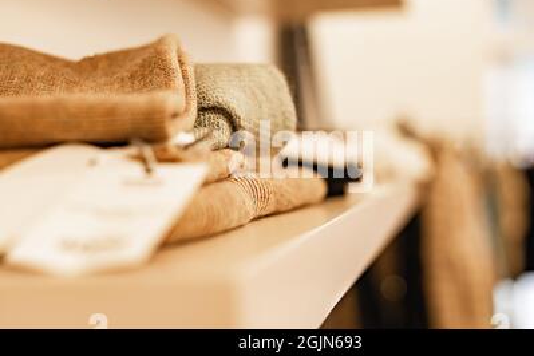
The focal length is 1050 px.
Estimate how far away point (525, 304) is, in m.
5.739
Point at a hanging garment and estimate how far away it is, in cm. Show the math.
Location: (457, 248)
Edge pixels: (450, 149), (461, 327)
Size in the image = √((461 - 450)² + (327 - 149)²) = 178 px
Real size ≈ 71.8 cm
Depth = focal length · real size / size in the image = 1050 · 71.8 / 178 = 423.5 cm
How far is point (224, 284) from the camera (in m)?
1.934
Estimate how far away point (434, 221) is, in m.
4.241
